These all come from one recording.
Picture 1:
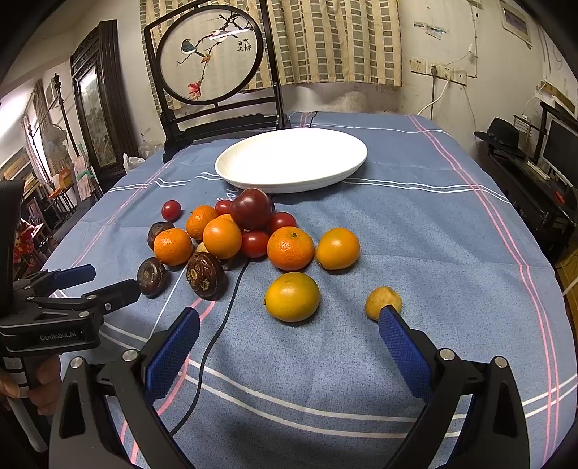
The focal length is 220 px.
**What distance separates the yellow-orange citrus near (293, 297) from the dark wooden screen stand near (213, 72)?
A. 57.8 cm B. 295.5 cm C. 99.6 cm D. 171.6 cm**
A.

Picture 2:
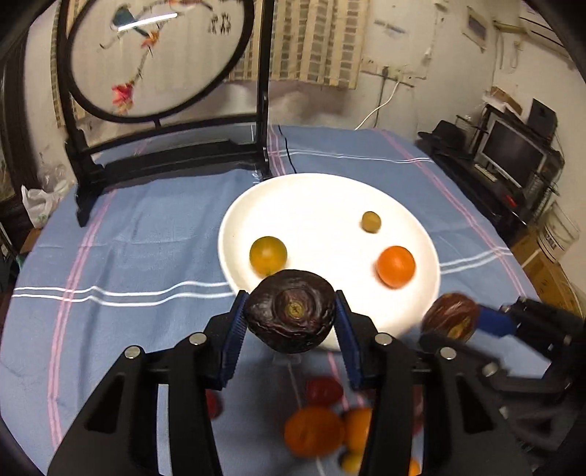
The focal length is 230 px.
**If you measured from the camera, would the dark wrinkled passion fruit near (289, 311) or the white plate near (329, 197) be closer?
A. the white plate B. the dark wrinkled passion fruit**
B.

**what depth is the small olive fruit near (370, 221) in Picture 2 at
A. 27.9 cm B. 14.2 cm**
A.

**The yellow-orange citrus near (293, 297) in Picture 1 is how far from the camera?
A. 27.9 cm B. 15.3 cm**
B.

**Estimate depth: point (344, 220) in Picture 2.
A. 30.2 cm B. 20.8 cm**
A.

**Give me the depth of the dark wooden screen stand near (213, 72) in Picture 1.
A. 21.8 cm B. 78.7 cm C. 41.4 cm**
C.

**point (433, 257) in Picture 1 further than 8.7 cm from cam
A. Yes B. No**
A.

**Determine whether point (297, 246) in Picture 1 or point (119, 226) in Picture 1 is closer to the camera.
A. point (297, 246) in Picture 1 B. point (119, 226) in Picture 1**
A.

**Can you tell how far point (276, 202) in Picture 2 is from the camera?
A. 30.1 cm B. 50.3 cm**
A.

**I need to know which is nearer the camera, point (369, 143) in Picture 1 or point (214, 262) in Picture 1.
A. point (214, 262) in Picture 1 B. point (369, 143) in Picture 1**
A.

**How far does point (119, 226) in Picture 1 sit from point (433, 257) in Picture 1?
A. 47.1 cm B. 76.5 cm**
A.

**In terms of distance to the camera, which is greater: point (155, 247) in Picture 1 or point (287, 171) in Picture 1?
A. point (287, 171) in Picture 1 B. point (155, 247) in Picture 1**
A.

